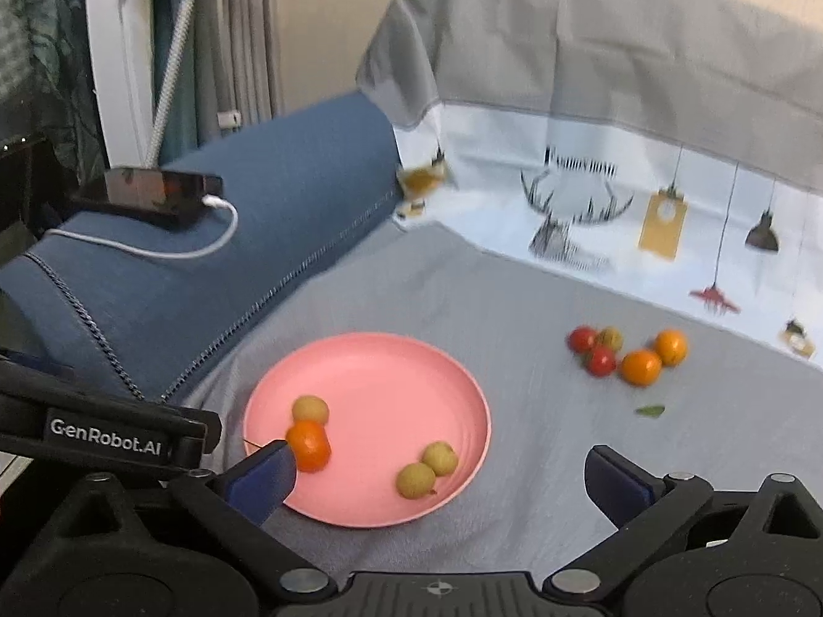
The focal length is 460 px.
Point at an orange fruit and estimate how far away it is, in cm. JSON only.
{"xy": [306, 438], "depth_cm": 32.6}
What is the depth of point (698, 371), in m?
0.456
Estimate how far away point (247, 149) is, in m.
0.469
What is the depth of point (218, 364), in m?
0.396
